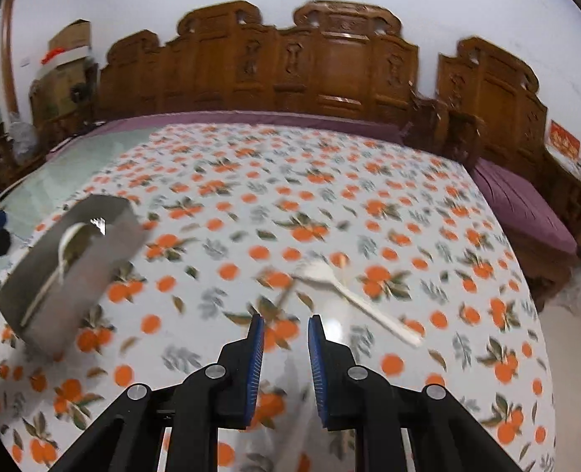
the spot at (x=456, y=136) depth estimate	70.5cm
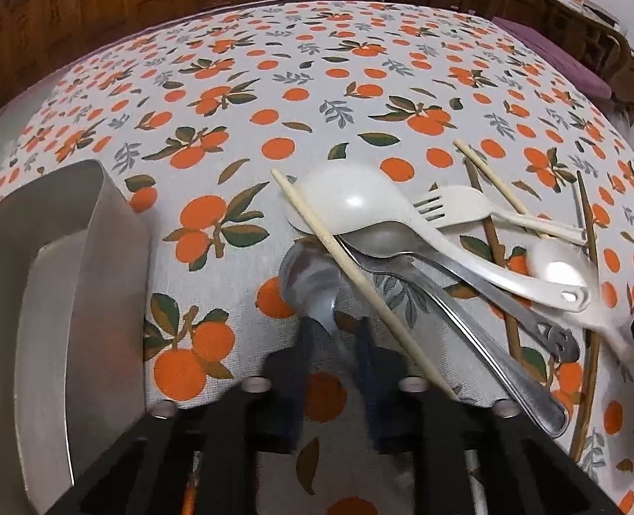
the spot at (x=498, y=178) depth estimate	17.1cm
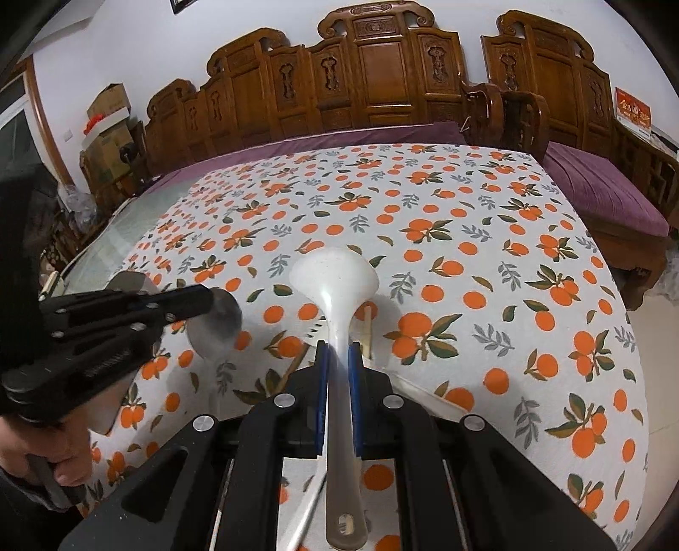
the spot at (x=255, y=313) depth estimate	25.0cm
